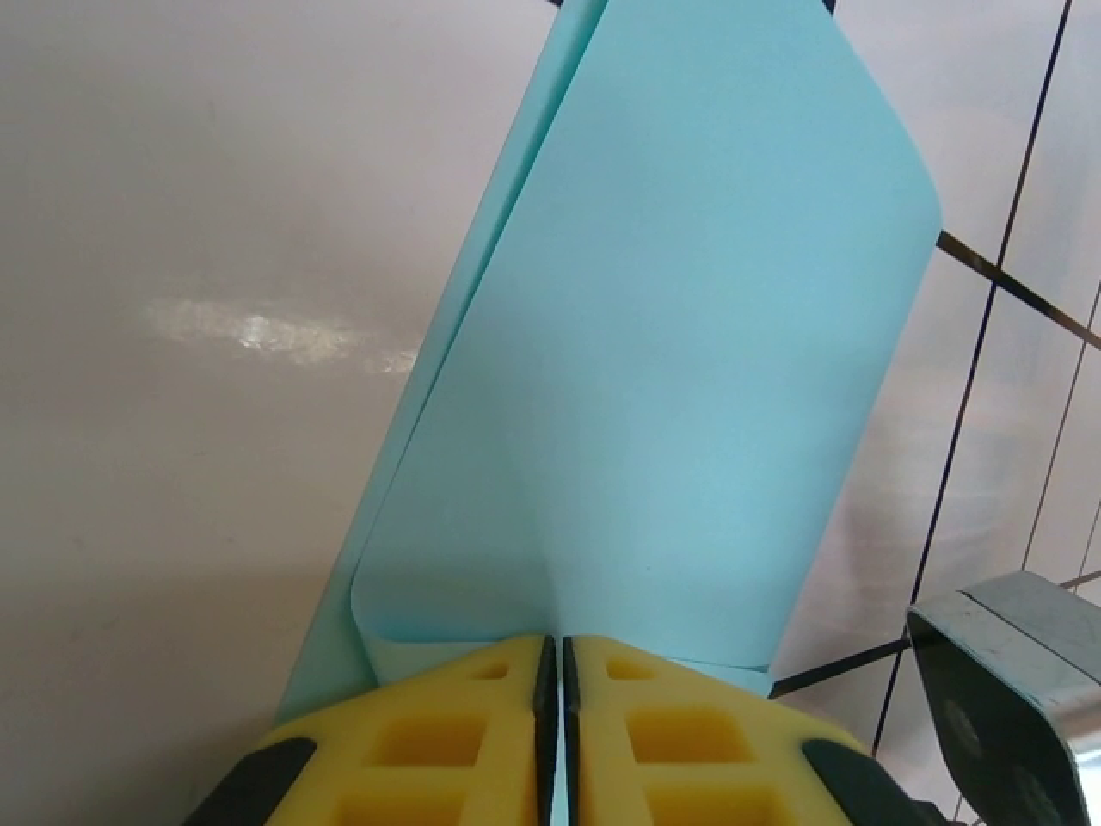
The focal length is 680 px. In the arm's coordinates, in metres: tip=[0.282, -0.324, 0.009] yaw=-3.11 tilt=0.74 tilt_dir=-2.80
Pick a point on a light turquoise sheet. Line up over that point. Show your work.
Light turquoise sheet: at (616, 460)
Spot straight below the gripper: (547, 657)
Gap right in the image ≈ 0.013 m
Gap up in the image ≈ 0.027 m
Image right, in the arm's axes = (cos(yaw), sin(yaw)) = (cos(-3.11), sin(-3.11)) = (-1.000, -0.032)
Image up, in the arm's axes = (-sin(yaw), cos(yaw)) = (0.032, -1.000)
Move = gap right × image right + gap up × image up = 0.013 × (-1.000, -0.032) + 0.027 × (0.032, -1.000) = (-0.012, -0.027) m
New position = tip + move = (0.282, -0.324) + (-0.012, -0.027) = (0.270, -0.351) m
Distance to move = √((-0.012)² + (-0.027)²) = 0.030 m
Already lined up (within 0.02 m)? 0.030 ≥ 0.02, so no
